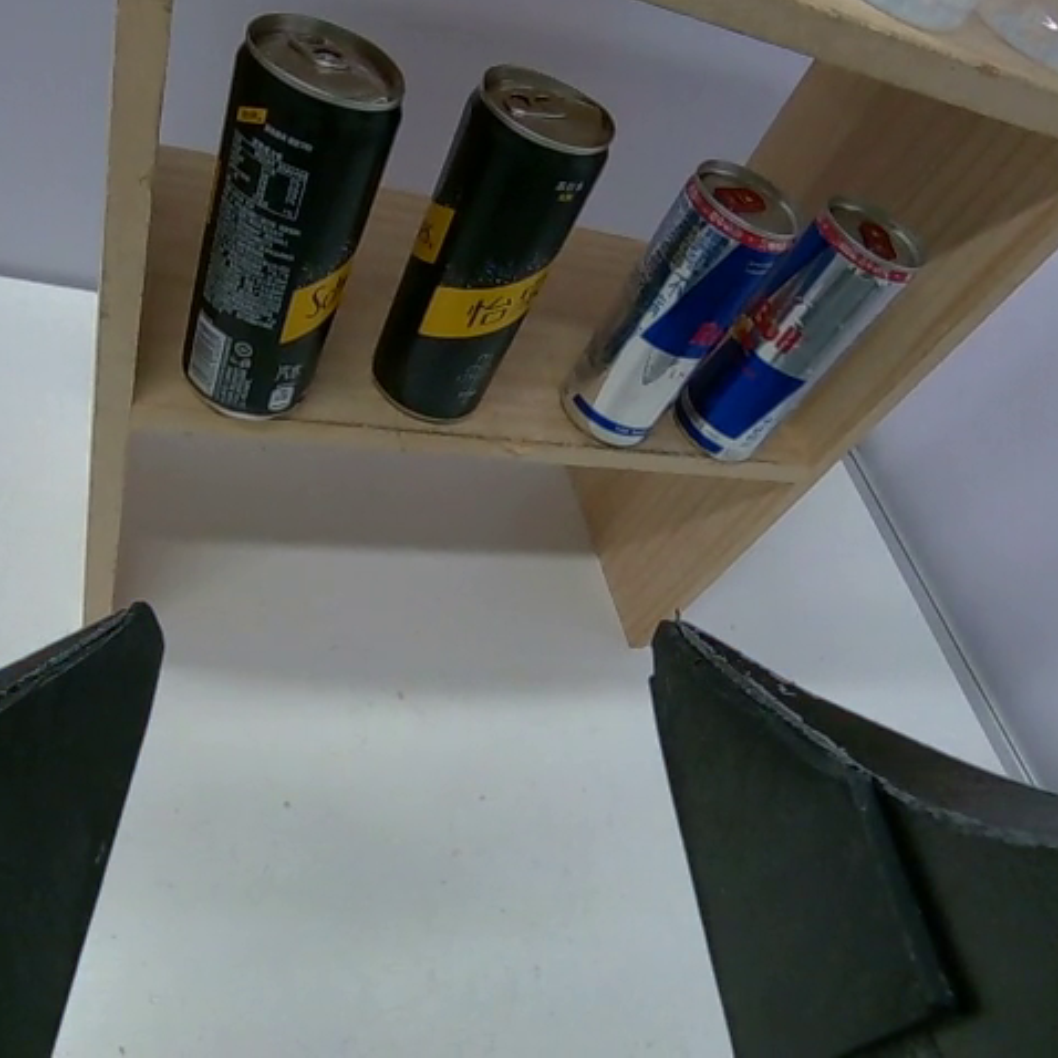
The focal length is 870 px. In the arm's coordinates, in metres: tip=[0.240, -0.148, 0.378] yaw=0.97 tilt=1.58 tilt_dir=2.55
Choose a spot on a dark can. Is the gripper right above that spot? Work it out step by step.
Dark can: pixel (315, 94)
Going straight down, the gripper lands at: (153, 1022)
Error right in the image ≈ -0.035 m, after correcting for the viewing angle (in raw pixels, the point is right of the landing spot)
Error up in the image ≈ 0.193 m
Image right, in the arm's axes = (cos(yaw), sin(yaw)) = (cos(0.97), sin(0.97)) = (0.565, 0.825)
Image up, in the arm's axes = (-sin(yaw), cos(yaw)) = (-0.825, 0.565)
Move = error right × image right + error up × image up = -0.035 × (0.565, 0.825) + 0.193 × (-0.825, 0.565) = (-0.179, 0.080) m
Target = tip + move = (0.240, -0.148) + (-0.179, 0.080) = (0.061, -0.068) m
Length of the move = √((-0.179)² + 0.080²) = 0.196 m
Lined up (within 0.02 m)? 0.196 ≥ 0.02, so no
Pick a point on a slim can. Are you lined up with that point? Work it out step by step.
Slim can: pixel (729, 226)
Going straight down, the gripper lands at: (153, 1022)
Error right in the image ≈ 0.135 m
Error up in the image ≈ 0.239 m
Image right, in the arm's axes = (cos(yaw), sin(yaw)) = (cos(0.97), sin(0.97)) = (0.565, 0.825)
Image up, in the arm's axes = (-sin(yaw), cos(yaw)) = (-0.825, 0.565)
Move = error right × image right + error up × image up = 0.135 × (0.565, 0.825) + 0.239 × (-0.825, 0.565) = (-0.121, 0.246) m
Target = tip + move = (0.240, -0.148) + (-0.121, 0.246) = (0.119, 0.098) m
Length of the move = √((-0.121)² + 0.246²) = 0.274 m
Lined up (within 0.02 m)? 0.274 ≥ 0.02, so no
